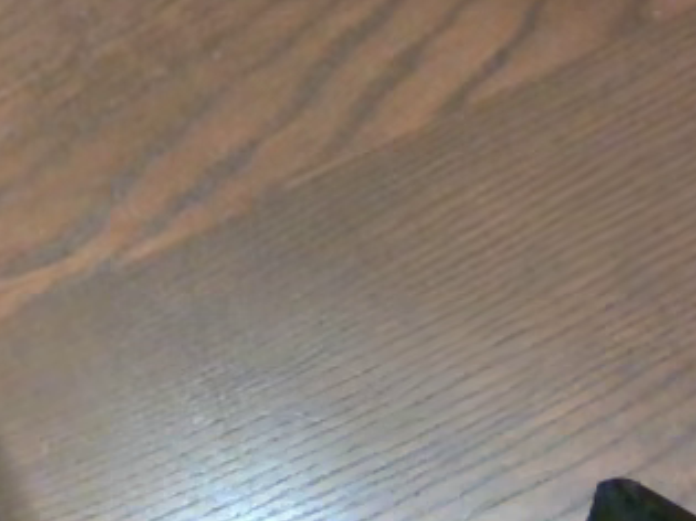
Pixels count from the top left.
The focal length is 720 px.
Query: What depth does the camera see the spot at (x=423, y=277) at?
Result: 0.28 meters
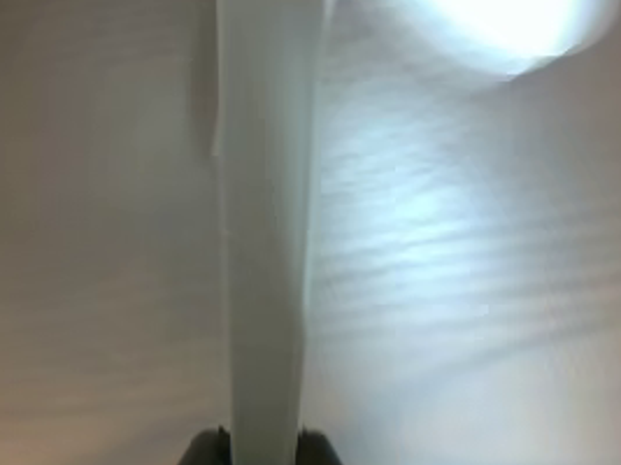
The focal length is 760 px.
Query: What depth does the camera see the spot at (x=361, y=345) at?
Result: 0.24 meters
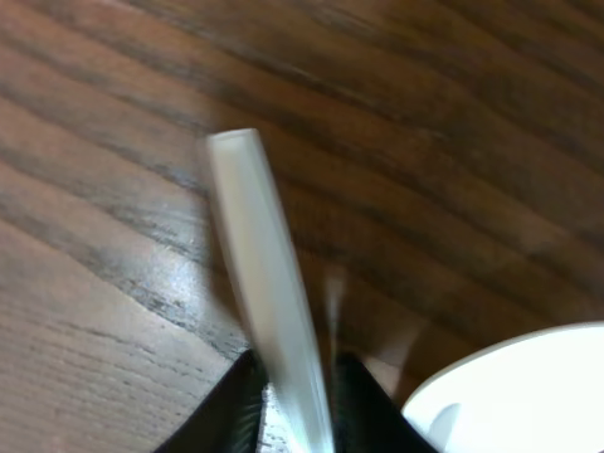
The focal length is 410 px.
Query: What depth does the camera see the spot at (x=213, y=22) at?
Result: 0.08 meters
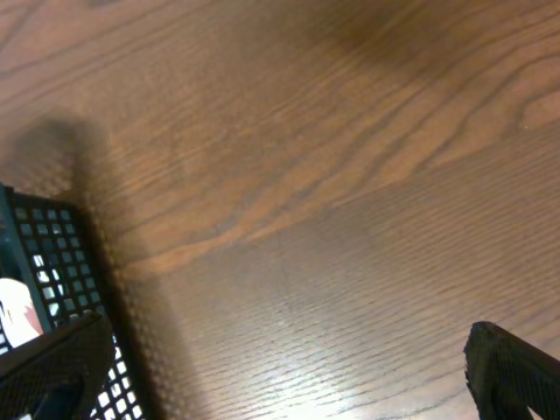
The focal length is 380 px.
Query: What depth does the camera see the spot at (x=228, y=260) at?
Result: 0.31 meters
